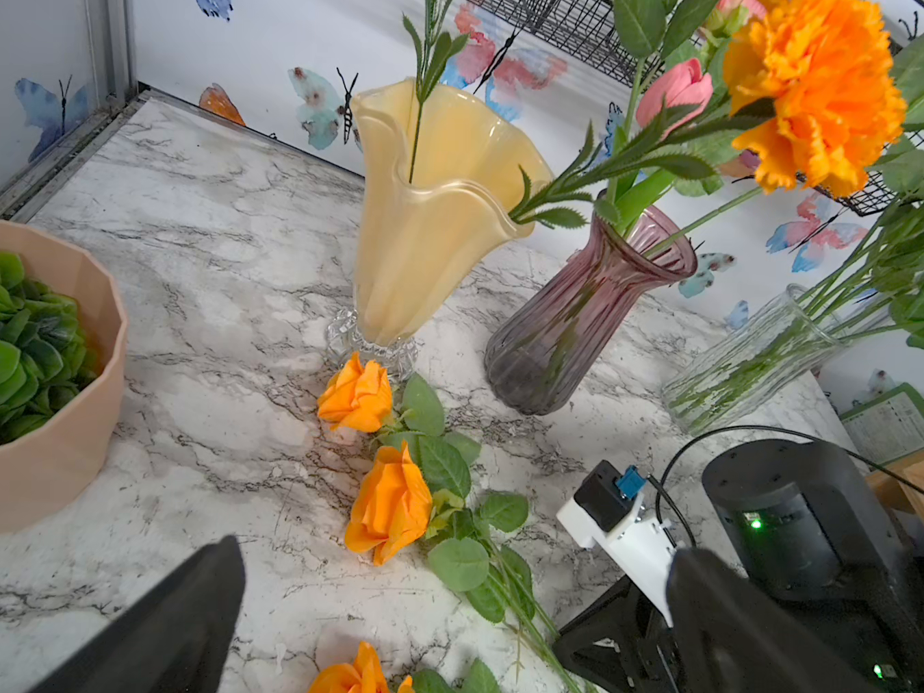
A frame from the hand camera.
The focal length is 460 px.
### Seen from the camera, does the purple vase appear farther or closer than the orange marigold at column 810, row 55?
farther

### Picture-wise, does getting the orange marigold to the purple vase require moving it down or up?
down

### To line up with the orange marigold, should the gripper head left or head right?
right

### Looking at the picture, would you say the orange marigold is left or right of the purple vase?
right

